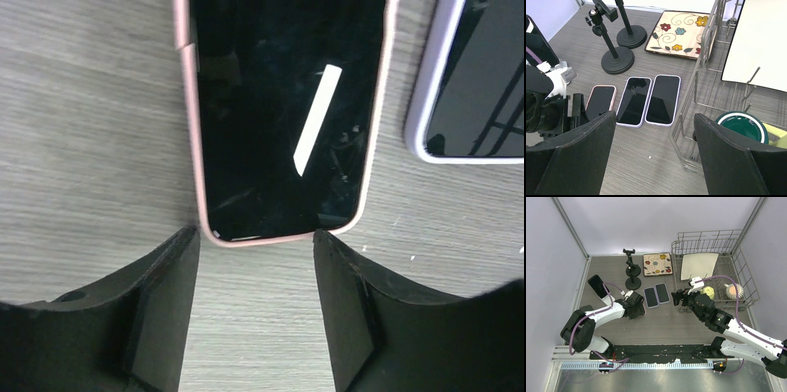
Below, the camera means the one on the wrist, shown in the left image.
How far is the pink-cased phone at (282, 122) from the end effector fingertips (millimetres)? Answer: 54
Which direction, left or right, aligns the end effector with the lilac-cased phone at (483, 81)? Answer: right
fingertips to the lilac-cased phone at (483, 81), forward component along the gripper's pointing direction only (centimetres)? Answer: 4.1
